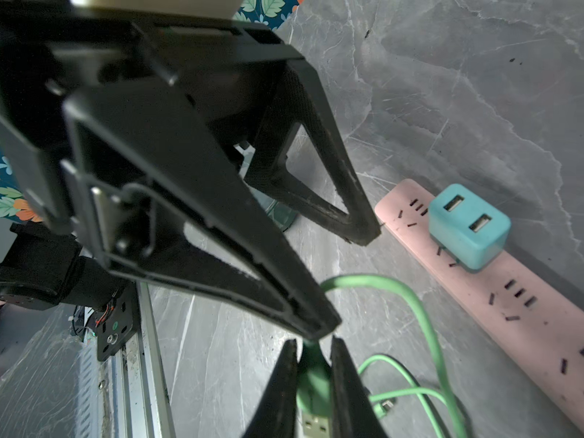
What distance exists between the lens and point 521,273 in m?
0.148

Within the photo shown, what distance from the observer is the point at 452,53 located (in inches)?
11.09

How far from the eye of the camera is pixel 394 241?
0.743 feet

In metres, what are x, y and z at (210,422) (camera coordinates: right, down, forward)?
(-0.079, 0.186, 0.251)

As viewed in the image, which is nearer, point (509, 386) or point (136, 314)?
point (509, 386)

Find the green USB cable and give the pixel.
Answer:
(312, 379)

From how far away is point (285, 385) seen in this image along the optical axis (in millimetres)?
75

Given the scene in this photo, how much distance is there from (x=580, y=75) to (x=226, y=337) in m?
0.417

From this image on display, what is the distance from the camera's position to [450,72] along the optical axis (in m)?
0.272

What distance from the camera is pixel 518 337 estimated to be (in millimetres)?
138

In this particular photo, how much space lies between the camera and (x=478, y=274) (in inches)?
6.28

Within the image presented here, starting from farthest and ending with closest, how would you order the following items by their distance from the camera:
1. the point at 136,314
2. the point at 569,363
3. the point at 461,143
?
the point at 136,314 → the point at 461,143 → the point at 569,363

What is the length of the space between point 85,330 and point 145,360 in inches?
6.97

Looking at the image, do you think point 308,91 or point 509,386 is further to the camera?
point 509,386

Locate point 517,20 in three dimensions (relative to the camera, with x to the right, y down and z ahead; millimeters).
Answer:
(253, -209, 255)

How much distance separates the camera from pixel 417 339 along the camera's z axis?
0.616ft

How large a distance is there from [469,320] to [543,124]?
175mm

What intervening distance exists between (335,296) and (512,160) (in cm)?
19.3
